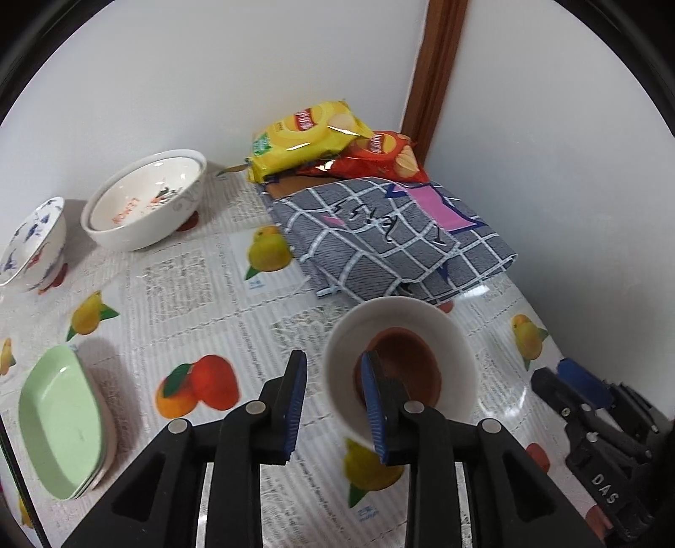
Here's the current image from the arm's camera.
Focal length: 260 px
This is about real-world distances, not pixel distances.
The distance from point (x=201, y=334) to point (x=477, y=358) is 0.284 metres.
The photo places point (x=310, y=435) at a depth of 0.188 metres.
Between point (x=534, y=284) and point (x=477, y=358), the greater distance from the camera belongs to point (x=534, y=284).
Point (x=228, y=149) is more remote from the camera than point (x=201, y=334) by 0.154 metres.
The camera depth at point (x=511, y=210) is 0.390 metres.
